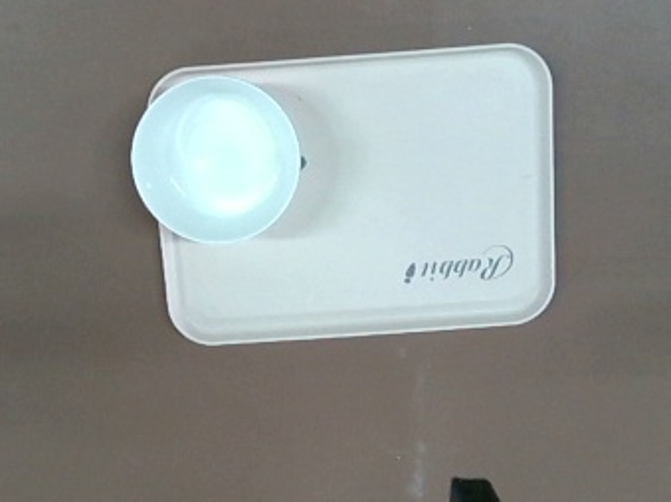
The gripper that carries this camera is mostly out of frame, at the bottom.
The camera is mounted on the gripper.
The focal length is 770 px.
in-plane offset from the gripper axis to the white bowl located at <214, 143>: Left: 36 millimeters and up: 73 millimeters.
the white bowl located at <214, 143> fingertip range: 426 millimeters.
